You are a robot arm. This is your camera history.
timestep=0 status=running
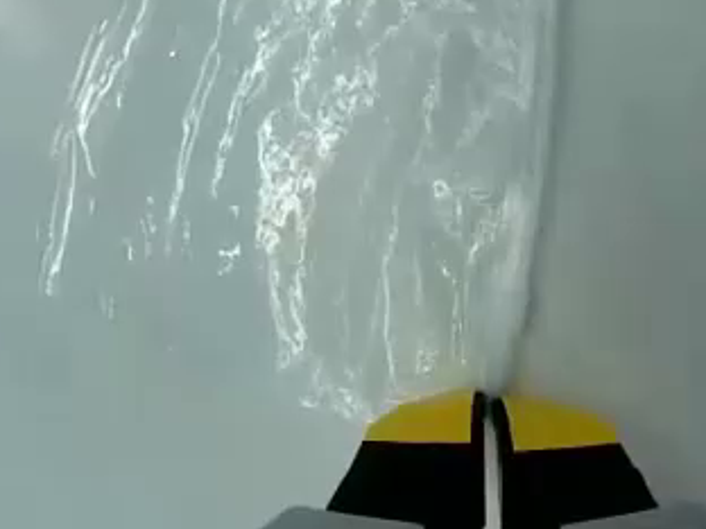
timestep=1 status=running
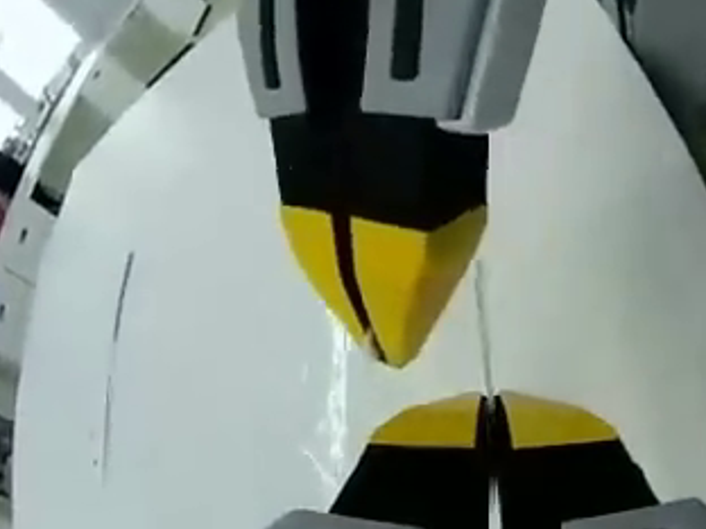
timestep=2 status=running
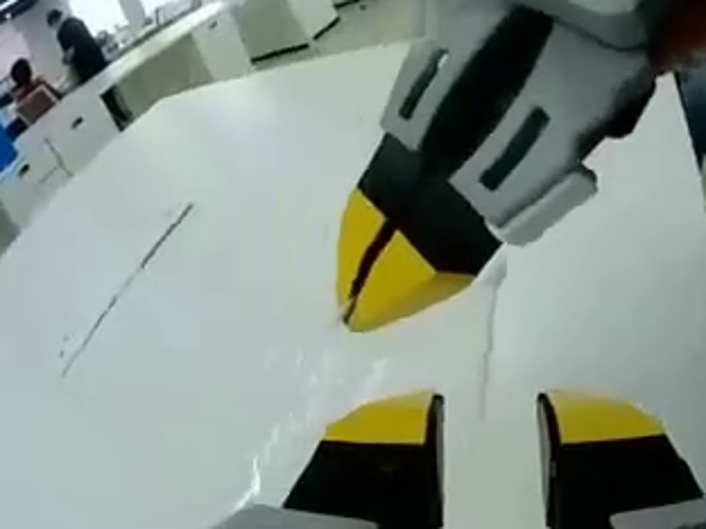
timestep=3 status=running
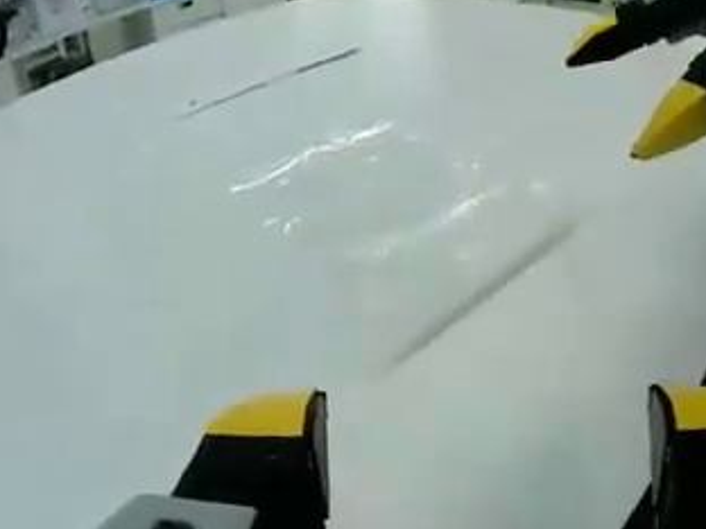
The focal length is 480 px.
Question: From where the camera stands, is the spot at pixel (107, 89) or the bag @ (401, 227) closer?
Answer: bag @ (401, 227)

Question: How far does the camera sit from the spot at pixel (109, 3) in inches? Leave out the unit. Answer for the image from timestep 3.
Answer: 75.3

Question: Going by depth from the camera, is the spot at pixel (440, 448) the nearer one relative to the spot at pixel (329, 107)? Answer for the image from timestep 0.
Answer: Yes

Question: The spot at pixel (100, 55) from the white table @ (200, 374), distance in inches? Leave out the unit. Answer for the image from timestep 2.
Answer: 171.0

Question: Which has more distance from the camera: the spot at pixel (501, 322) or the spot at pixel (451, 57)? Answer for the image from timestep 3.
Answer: spot at pixel (451, 57)

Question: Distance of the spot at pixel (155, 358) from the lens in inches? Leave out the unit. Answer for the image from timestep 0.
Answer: 7.3

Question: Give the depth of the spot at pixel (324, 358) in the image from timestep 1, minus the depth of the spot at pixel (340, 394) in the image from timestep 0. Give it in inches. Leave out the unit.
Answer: 5.7

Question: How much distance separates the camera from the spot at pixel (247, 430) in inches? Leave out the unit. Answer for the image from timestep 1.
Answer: 12.6

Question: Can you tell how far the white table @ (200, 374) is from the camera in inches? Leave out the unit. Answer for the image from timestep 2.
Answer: 15.1

